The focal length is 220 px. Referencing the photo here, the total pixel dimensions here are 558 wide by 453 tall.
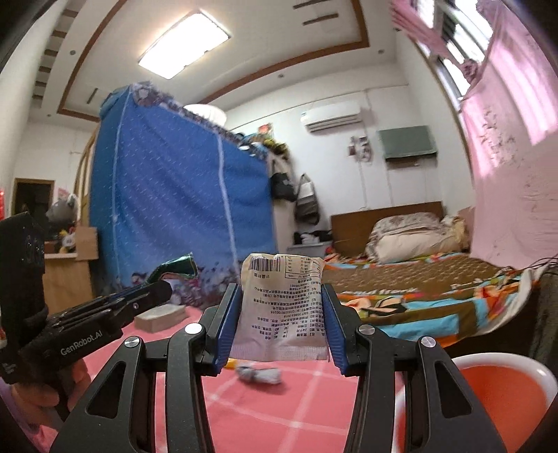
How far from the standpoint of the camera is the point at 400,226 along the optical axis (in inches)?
71.27

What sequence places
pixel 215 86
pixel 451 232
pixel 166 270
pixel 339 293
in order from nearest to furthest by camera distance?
pixel 166 270
pixel 339 293
pixel 451 232
pixel 215 86

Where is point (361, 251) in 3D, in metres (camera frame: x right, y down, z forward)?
(0.950, 0.212, 2.289)

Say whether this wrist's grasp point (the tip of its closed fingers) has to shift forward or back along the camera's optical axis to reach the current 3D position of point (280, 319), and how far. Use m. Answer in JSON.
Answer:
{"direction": "back", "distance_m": 0.029}

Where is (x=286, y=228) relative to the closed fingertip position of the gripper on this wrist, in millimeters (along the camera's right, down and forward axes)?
(104, -88, 2313)

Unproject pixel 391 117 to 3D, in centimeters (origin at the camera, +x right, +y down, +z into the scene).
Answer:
(150.8, -151.9, 222.3)

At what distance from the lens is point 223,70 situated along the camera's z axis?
2.50 metres

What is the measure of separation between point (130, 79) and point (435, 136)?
4.40 m

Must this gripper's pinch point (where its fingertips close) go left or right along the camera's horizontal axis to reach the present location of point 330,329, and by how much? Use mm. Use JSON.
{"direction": "right", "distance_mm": 23}

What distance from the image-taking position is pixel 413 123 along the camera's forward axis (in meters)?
2.09

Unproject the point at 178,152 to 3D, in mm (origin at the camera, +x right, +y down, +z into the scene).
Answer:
(-571, -465, 1086)

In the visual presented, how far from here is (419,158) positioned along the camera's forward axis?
2097 mm

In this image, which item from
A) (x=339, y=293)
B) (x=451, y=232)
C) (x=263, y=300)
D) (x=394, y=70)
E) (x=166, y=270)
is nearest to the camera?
(x=263, y=300)

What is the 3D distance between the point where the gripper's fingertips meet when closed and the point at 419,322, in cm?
57.6

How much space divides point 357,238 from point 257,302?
95.76 inches

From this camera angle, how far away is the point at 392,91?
7.126 ft

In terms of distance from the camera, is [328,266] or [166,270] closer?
[166,270]

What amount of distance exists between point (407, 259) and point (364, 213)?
35.15 inches

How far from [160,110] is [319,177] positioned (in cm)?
212.4

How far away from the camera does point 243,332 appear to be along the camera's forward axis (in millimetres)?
98

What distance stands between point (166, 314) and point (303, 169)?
103.98 inches

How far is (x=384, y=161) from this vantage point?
2.31 metres

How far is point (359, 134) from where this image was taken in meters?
2.44

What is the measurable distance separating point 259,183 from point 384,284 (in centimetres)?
134.8

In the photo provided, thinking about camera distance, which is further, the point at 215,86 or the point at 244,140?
the point at 215,86

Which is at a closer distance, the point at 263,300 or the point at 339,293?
the point at 263,300

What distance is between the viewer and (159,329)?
415mm
